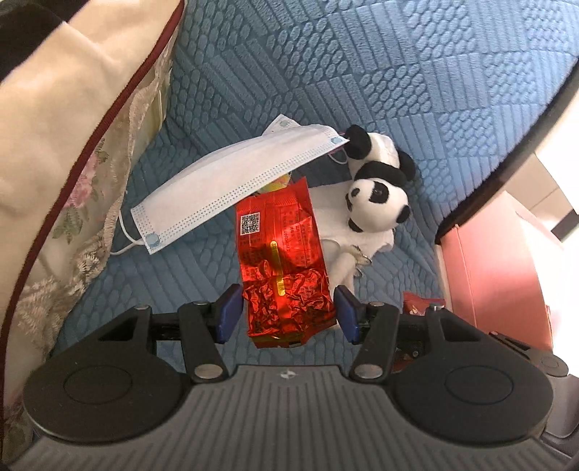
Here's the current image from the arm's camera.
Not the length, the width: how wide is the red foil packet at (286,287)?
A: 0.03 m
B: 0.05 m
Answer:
B
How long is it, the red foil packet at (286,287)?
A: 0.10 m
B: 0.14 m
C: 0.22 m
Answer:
A
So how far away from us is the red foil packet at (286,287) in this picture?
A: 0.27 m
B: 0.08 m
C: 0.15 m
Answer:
C
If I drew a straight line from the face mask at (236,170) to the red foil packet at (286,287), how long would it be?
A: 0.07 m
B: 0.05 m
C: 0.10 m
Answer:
C
